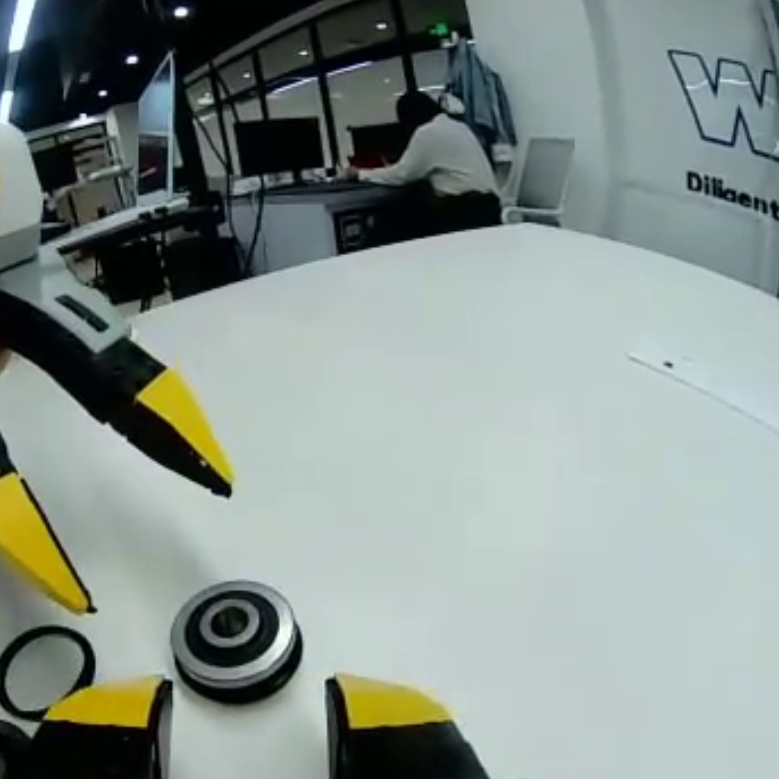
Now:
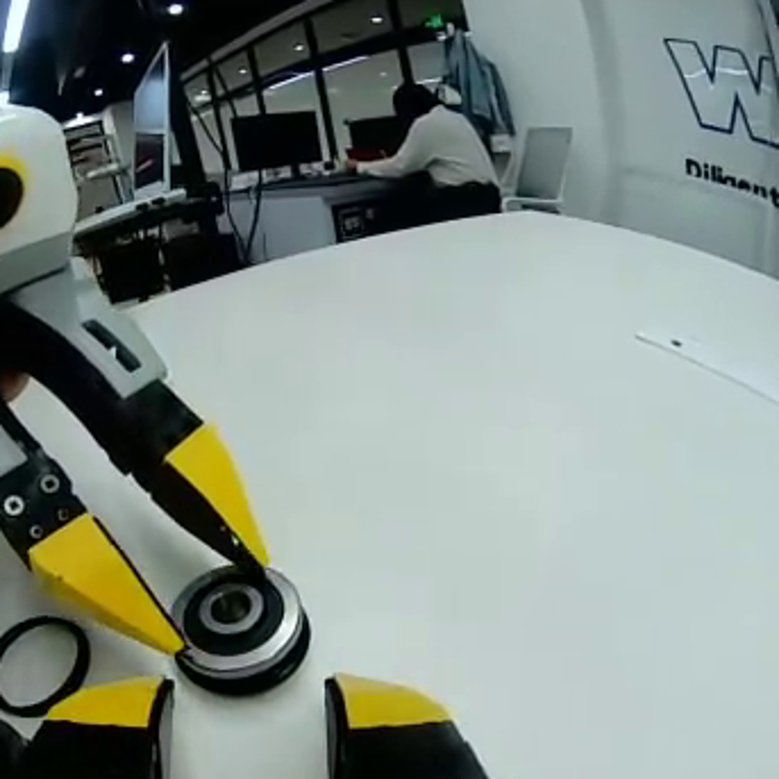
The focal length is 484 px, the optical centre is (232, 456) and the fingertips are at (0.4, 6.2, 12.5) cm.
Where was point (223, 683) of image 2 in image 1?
[222, 692]
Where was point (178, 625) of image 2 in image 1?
[179, 638]
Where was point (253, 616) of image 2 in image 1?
[250, 630]
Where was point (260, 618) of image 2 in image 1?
[256, 633]
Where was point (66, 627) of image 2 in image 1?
[72, 637]
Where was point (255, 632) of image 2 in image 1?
[251, 645]
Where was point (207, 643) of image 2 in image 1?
[207, 656]
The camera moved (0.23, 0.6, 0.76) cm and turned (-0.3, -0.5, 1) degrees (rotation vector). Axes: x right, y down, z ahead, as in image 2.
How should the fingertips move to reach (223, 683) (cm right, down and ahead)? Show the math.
In image 1: (222, 692)
Lens distortion: too large to triangulate
Depth by eye ≈ 12.8 cm
Right of the camera ≈ -0.3 cm
Down from the camera ≈ 6.5 cm
Offset = (right, down, depth) − fingertips = (-0.3, 6.5, 12.8) − (0.4, 6.2, 12.5) = (-0.7, 0.3, 0.3) cm
Would closing now pinch that exact spot? yes
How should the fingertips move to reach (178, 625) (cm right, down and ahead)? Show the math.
In image 1: (179, 638)
Lens distortion: small
Without the rotation = (179, 638) rotated by (0.3, 0.5, -1) degrees = (187, 636)
Shift in y = 636 − 625 = 11 px
Pixels from centre = 636 − 456 = 180 px
Depth = (focal length × move down − pixels from centre × move ahead) / shift = (484 × 0.6 − 180 × 0.76) / 11 = (290.4 − 136.8) / 11 = 153.6 / 11 = 14.0 cm
Right of the camera ≈ -1.6 cm
Down from the camera ≈ 5.1 cm
Offset = (right, down, depth) − fingertips = (-1.6, 5.1, 14.0) − (0.4, 6.2, 12.5) = (-2.0, -1.1, 1.5) cm
Would closing now pinch that exact spot? maybe
